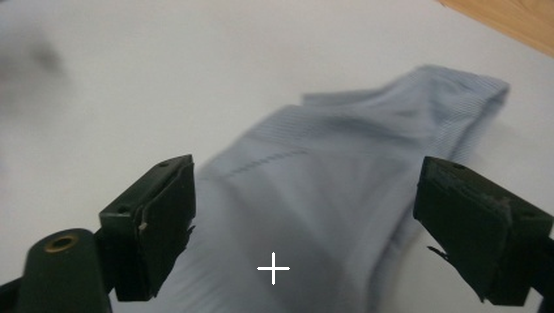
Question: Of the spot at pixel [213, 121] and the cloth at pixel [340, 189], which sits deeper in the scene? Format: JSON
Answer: {"answer": "spot at pixel [213, 121]"}

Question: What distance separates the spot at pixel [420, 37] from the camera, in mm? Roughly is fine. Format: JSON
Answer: {"answer_mm": 246}

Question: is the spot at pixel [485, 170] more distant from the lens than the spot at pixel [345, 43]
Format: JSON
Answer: {"answer": false}

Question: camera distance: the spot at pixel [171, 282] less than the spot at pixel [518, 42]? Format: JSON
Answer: {"answer": true}

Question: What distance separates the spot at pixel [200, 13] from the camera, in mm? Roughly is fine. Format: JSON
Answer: {"answer_mm": 302}

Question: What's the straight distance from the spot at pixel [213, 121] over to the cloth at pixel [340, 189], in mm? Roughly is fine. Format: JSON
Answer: {"answer_mm": 115}

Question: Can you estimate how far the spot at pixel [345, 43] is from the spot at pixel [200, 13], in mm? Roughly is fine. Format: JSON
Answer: {"answer_mm": 159}

